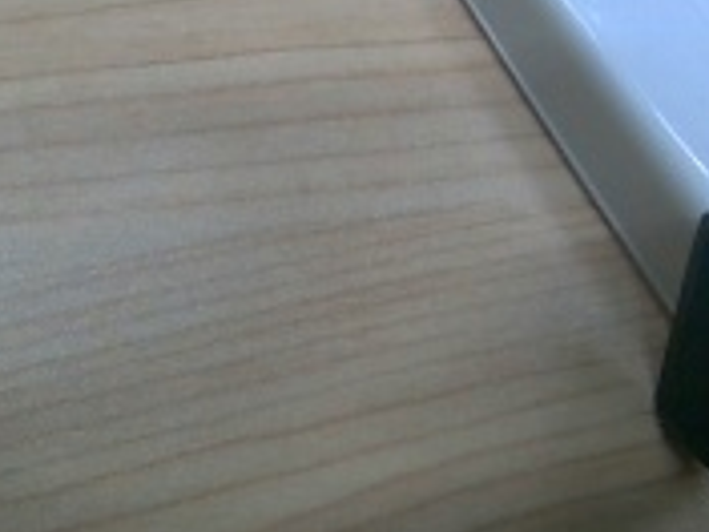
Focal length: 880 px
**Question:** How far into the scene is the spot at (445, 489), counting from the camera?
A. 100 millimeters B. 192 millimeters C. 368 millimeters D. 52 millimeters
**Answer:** A

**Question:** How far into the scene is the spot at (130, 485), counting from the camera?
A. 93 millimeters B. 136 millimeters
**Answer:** A

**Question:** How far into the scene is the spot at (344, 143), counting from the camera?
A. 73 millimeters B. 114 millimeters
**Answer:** B

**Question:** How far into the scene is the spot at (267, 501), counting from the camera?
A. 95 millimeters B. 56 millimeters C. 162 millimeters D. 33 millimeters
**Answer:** A

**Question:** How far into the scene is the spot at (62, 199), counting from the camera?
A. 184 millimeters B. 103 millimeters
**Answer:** B

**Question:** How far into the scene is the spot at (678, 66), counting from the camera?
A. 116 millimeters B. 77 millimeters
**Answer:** A

